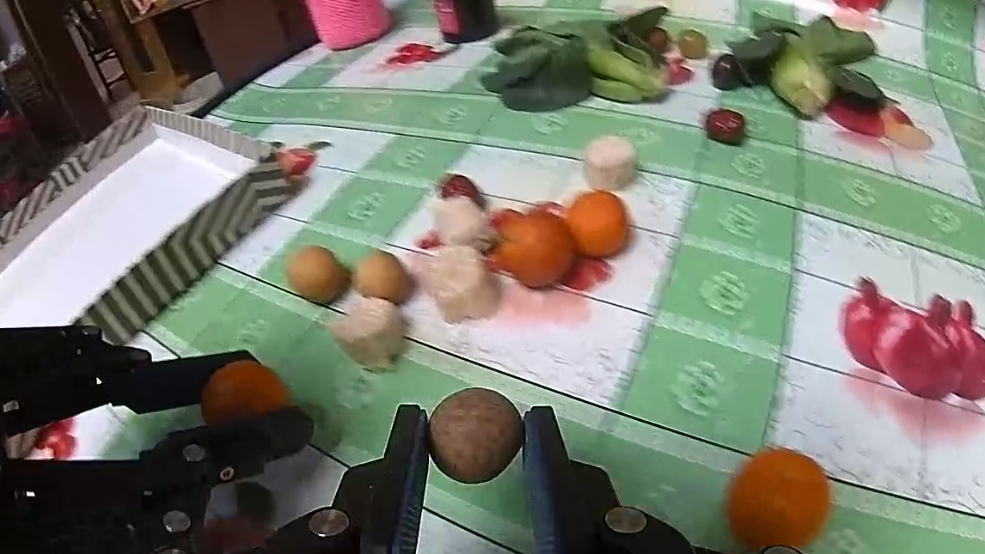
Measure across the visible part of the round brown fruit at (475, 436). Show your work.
Real size ≈ 2.2 cm
Endpoints: (475, 387), (475, 483)
Size in pixels = 483 − 387 = 96 px
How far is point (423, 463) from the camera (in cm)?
10.5
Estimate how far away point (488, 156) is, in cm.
30.3
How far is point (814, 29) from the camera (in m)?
0.291
